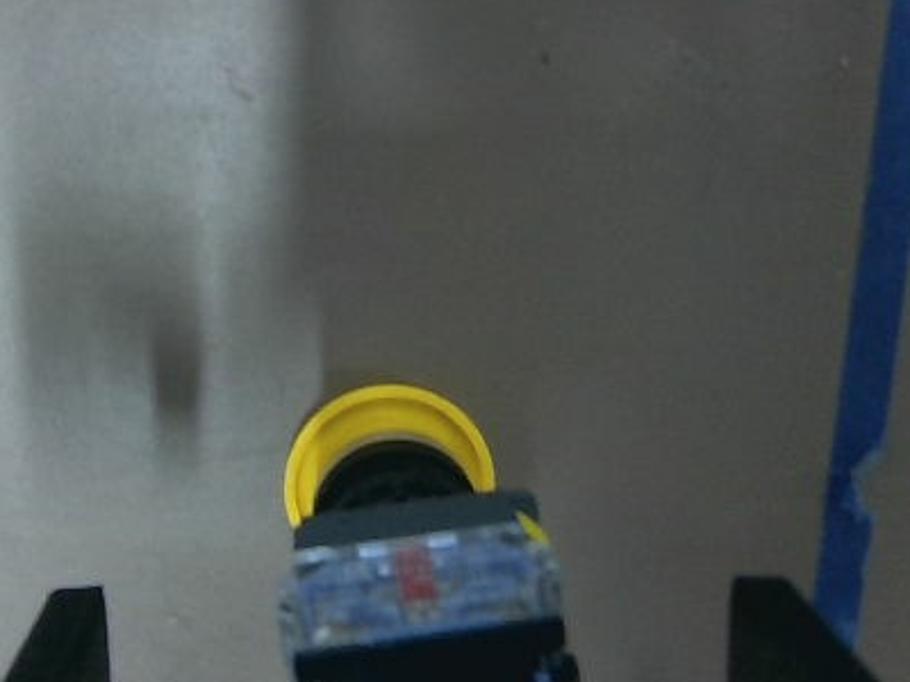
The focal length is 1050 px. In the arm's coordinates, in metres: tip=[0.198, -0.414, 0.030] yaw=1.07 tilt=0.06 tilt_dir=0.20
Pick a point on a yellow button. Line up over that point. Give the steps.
Yellow button: pixel (406, 553)
Spot straight below the gripper: (411, 607)
Offset right in the picture ≈ -0.004 m
Offset up in the picture ≈ 0.020 m
Picture right, in the arm's axes = (cos(yaw), sin(yaw)) = (cos(1.07), sin(1.07)) = (0.480, 0.877)
Picture up, in the arm's axes = (-sin(yaw), cos(yaw)) = (-0.877, 0.480)
Move = offset right × picture right + offset up × picture up = -0.004 × (0.480, 0.877) + 0.020 × (-0.877, 0.480) = (-0.019, 0.006) m
Target = tip + move = (0.198, -0.414) + (-0.019, 0.006) = (0.179, -0.408) m
Distance to move = √((-0.019)² + 0.006²) = 0.01992 m
Lined up already (within 0.02 m)? 0.01992 < 0.02, so yes
